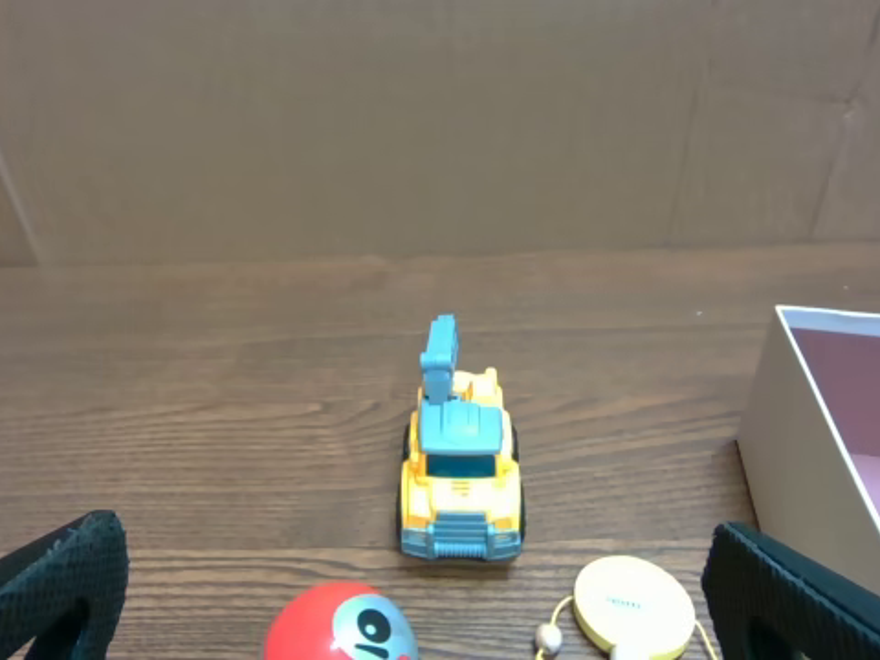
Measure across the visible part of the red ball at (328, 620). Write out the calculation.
Physical size: about 4.9 cm
Opposite edges: (274, 620), (407, 620)
Size in the image = 407 - 274 = 133 px
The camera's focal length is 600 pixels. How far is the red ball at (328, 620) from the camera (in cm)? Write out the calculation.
Distance = focal length * physical size / size in the image = 600 * 4.9 / 133 = 22.1 cm
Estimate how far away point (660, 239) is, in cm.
60.8
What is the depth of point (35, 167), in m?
0.580
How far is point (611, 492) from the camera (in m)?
0.328
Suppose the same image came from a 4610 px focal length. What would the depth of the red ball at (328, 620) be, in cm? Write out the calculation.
Distance = focal length * physical size / size in the image = 4610 * 4.9 / 133 = 169.8 cm
